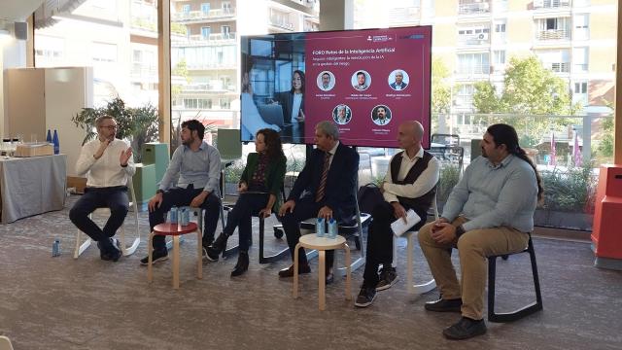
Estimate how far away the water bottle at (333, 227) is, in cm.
386.7
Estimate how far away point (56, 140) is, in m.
6.824
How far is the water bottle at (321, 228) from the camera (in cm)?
390.8
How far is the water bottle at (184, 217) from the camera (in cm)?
424.6
